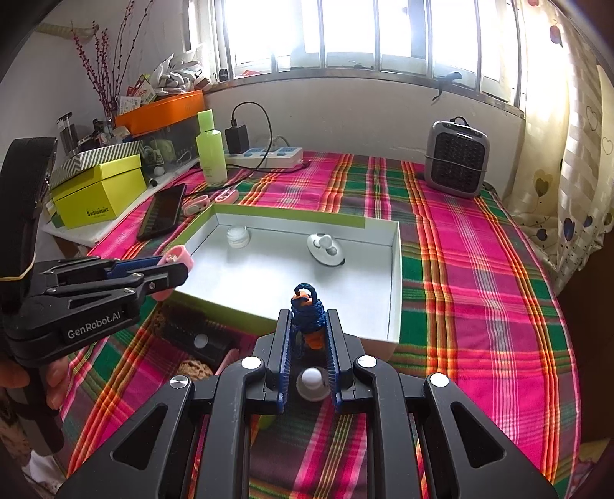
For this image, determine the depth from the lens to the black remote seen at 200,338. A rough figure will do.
Depth: 17 cm.

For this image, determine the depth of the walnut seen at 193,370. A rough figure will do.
Depth: 14 cm.

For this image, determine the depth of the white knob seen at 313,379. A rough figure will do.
Depth: 14 cm.

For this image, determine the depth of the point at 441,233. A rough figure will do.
Depth: 28 cm.

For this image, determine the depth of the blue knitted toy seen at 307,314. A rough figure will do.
Depth: 11 cm.

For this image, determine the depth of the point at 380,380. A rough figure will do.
Depth: 7 cm.

